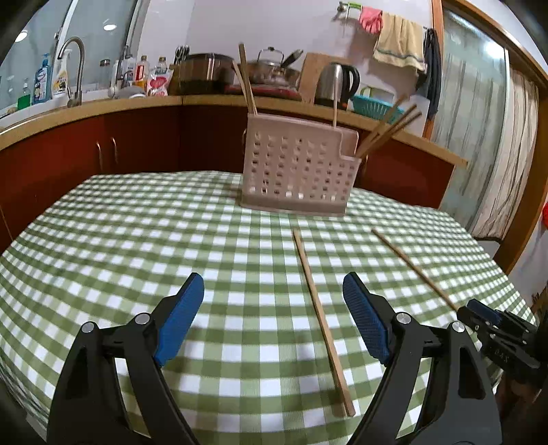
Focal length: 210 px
quick q: the green checked tablecloth @ [136, 239] under 100 millimetres from the cam? Return a boolean.

false

From the camera's viewpoint, is the pink perforated utensil holder @ [294, 168] closer in than the spot at [265, 296]? Return a boolean.

false

Report the depth value at the kettle @ [337, 85]. (Unit: millimetres)

714 millimetres

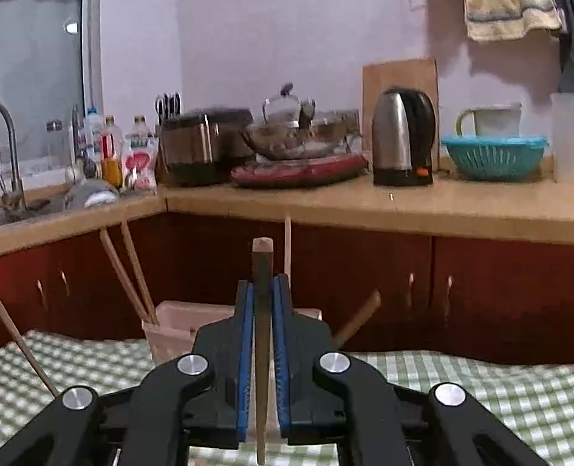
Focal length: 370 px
quick q: the wooden counter @ [471, 209] under 320 millimetres from the cam? Return a boolean.

false

From the camera's viewpoint, is the spot at [229, 255] closer in than the green-and-white check cloth @ [532, 427]? Return a boolean.

false

Report the depth value at the spot at [443, 293]. (Unit: millimetres)

625 millimetres

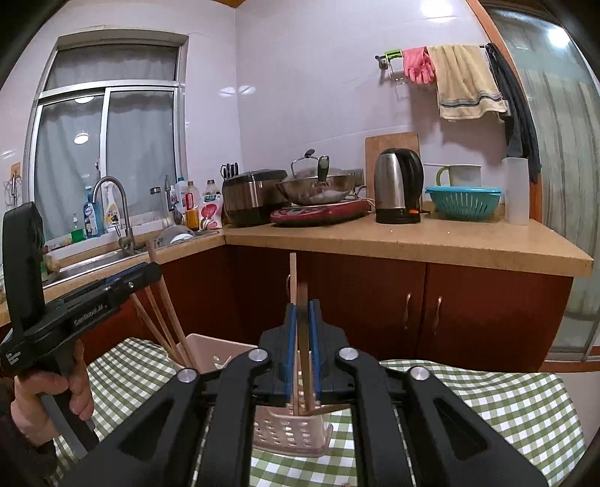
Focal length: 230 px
quick q: the beige perforated basket @ [210, 350] under 160 millimetres from the cam? Return a boolean.

false

From the camera's viewpoint, is the spot at [251, 150] closer in than the spot at [249, 274]? Return a boolean.

false

Report the depth value at the spot at [381, 127]. (Unit: millimetres)

903 millimetres

